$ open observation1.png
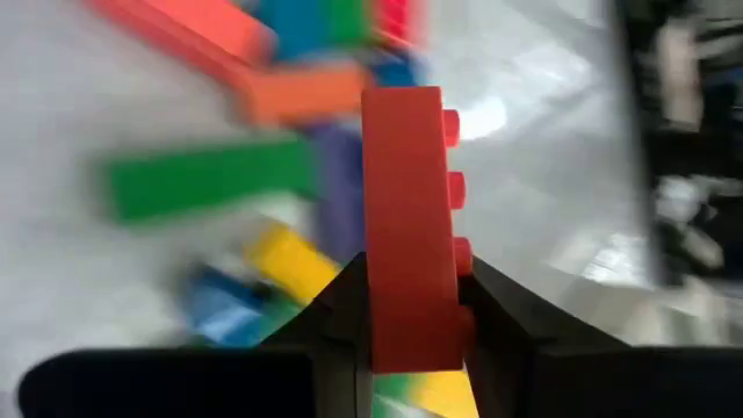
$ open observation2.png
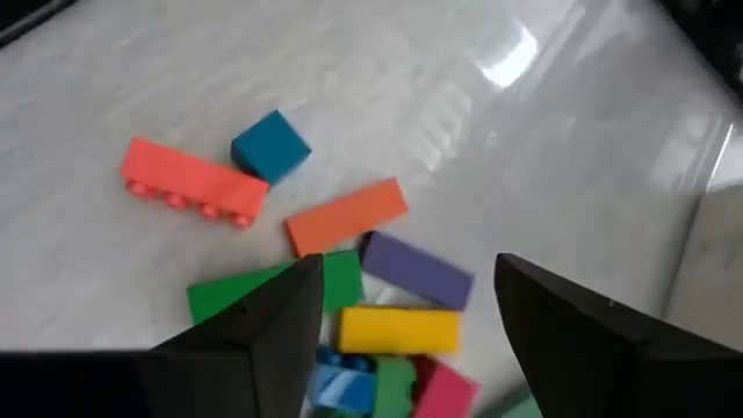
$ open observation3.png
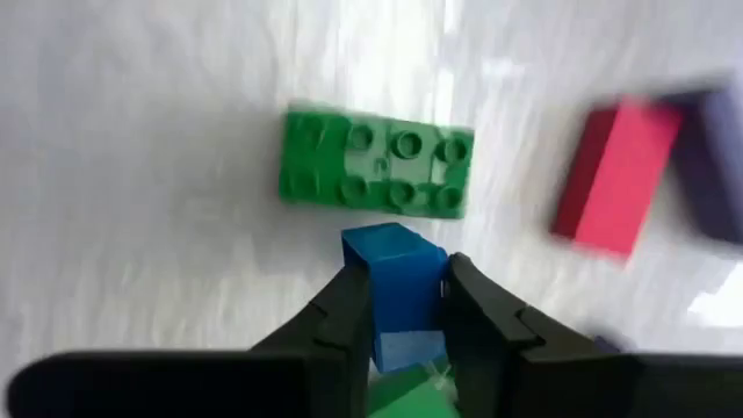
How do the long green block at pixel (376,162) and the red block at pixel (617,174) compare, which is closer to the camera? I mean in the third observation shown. I'd say the long green block.
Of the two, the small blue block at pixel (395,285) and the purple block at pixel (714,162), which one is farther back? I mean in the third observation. Farther: the purple block
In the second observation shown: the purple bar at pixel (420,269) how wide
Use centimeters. About 2.6 centimetres across.
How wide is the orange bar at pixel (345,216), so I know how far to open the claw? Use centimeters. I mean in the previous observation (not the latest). 2.4 centimetres, roughly.
